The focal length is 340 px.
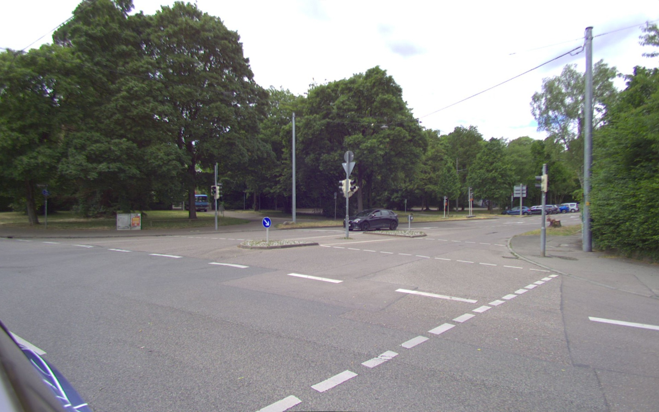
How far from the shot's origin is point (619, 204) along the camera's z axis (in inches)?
455

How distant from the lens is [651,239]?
11.2m

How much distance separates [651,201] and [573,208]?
199 feet

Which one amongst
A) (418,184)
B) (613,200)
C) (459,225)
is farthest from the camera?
(418,184)

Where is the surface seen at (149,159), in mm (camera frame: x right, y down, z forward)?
(-11221, -2799, 21936)

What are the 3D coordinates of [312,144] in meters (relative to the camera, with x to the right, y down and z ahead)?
(-1.06, -5.34, 30.87)

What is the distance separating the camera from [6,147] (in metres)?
20.3

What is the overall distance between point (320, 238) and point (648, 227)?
12532mm

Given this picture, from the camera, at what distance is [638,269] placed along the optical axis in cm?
967

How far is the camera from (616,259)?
11739 mm

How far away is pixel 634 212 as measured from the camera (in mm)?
11063

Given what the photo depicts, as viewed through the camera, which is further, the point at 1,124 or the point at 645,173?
the point at 1,124

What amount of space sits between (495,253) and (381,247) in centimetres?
435

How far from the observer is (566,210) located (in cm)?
5705

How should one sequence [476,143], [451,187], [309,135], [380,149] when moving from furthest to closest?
[476,143]
[451,187]
[309,135]
[380,149]

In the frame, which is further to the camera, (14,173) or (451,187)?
(451,187)

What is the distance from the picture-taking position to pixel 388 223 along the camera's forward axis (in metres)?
24.1

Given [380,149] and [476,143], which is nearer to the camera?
[380,149]

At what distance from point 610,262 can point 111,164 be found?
24500mm

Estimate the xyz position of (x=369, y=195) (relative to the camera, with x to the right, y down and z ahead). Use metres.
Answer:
(5.92, -1.16, 45.08)

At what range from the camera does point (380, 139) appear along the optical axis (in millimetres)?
27777

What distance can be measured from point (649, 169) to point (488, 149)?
45.1 m

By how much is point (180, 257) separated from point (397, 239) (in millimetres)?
10903
